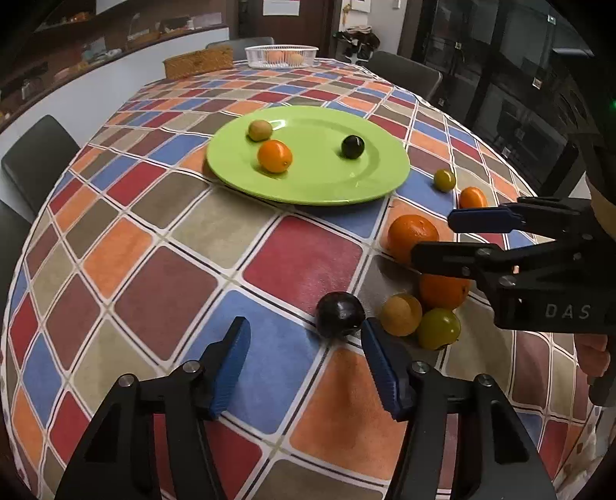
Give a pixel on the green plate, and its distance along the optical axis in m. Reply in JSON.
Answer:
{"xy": [308, 181], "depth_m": 0.211}

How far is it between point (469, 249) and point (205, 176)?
0.236 m

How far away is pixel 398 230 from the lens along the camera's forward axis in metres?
0.156

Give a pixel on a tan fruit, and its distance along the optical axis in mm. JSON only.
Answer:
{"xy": [400, 314], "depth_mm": 127}

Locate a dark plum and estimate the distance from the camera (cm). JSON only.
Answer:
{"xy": [353, 146], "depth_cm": 23.0}

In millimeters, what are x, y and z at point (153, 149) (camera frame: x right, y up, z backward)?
(-219, 162, -260)

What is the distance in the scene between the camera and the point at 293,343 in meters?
0.135

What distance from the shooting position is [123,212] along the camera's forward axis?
0.188 meters

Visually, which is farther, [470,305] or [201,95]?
[201,95]

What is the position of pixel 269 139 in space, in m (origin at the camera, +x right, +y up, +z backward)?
(-0.044, 0.148, -0.257)

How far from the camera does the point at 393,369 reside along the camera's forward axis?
0.074m

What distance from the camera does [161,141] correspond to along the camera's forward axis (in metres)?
0.271

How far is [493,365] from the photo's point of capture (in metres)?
0.126

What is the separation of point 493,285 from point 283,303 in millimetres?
119

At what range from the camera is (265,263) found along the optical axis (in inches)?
6.51

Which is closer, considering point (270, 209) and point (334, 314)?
point (334, 314)

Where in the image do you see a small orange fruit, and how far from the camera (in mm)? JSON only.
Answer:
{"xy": [274, 156], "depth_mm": 198}

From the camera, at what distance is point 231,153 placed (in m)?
0.220

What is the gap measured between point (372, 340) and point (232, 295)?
0.095 m

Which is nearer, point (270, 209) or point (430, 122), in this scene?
point (270, 209)

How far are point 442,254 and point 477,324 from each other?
0.088 meters
